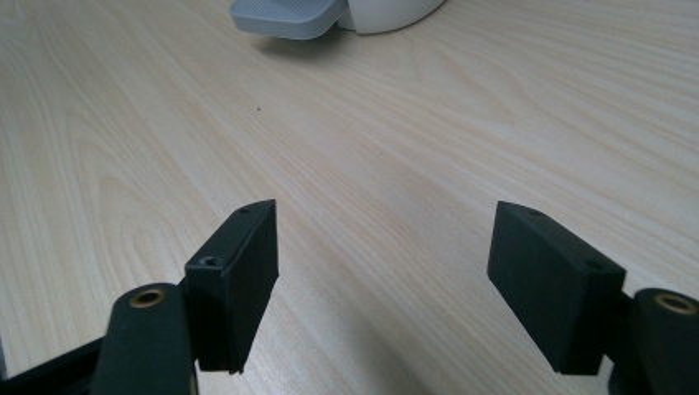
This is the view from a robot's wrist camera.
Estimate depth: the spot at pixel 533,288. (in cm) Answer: 8.0 cm
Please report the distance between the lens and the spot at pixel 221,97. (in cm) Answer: 22.0 cm
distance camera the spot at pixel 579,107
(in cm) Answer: 16.4 cm
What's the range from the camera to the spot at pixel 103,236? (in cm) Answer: 17.9 cm
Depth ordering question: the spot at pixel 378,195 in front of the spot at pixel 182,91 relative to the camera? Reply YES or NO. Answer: YES
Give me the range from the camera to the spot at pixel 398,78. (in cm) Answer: 19.8 cm
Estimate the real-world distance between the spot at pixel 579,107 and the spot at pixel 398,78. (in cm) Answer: 9.0 cm
